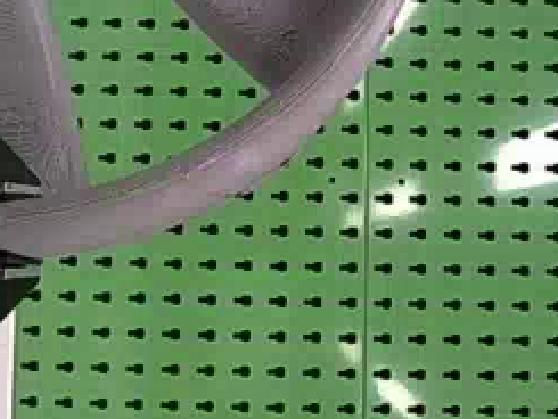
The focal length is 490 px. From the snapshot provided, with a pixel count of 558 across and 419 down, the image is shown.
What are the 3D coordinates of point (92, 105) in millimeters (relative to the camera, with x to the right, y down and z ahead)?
(-274, -152, 704)

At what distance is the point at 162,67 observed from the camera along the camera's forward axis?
714 mm

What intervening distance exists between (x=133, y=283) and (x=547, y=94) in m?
0.611

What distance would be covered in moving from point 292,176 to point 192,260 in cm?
17.6

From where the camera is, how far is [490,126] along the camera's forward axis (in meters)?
0.682

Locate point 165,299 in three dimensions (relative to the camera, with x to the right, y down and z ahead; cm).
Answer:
(-16.2, 12.8, 68.1)

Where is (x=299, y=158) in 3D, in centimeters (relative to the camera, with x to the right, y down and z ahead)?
(2.5, -6.8, 66.6)

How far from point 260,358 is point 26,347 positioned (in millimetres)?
317

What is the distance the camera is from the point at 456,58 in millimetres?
686

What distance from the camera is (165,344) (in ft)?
2.083

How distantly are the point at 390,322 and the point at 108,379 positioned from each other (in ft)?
1.253

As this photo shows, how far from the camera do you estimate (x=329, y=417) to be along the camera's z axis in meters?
0.643

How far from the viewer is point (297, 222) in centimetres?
66.0

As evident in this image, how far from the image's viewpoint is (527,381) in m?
0.669

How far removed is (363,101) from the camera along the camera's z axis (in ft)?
2.202

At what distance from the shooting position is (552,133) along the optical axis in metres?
0.697

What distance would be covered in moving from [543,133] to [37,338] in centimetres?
73.1

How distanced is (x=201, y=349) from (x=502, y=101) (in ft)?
1.703
